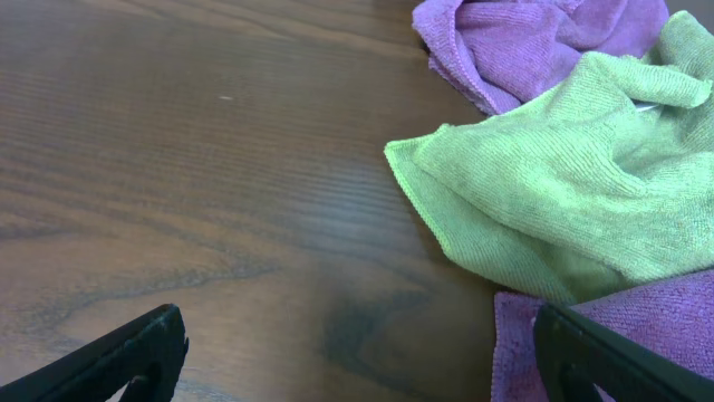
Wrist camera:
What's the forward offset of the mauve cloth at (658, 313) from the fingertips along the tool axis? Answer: 1.8 inches.
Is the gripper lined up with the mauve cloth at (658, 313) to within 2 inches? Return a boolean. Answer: False
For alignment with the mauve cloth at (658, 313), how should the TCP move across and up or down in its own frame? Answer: Right 5.0 inches, down 1.4 inches.
